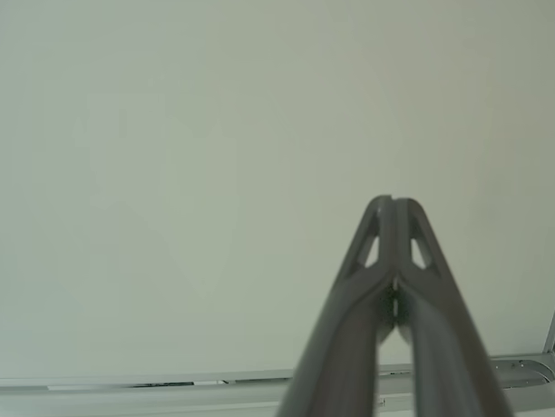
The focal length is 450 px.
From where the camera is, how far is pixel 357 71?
1.981ft

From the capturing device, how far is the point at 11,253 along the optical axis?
2.702 feet

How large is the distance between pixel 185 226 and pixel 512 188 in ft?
1.748

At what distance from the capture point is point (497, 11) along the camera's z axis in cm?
53.0

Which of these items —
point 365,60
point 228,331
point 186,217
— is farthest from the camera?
point 228,331

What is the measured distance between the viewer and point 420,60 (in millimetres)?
582

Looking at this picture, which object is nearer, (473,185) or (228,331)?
(473,185)

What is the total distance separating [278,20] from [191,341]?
0.608 meters

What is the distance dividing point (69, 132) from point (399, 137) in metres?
0.471

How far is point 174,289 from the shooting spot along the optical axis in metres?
0.839

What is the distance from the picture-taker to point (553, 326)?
2.685ft

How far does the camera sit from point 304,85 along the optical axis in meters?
0.624

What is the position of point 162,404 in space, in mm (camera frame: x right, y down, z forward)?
(-203, 358, 909)

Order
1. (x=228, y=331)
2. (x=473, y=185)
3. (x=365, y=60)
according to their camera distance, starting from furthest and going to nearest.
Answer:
(x=228, y=331), (x=473, y=185), (x=365, y=60)

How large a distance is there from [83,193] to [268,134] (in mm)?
297

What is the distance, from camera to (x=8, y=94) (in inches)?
26.48

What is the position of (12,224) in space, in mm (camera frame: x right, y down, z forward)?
(-403, 23, 792)

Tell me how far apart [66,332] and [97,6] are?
59.1cm

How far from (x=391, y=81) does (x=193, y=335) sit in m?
0.592

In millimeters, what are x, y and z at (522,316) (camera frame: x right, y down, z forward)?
(475, 217, 812)

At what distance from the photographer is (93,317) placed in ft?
2.934

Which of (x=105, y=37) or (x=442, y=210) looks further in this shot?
(x=442, y=210)
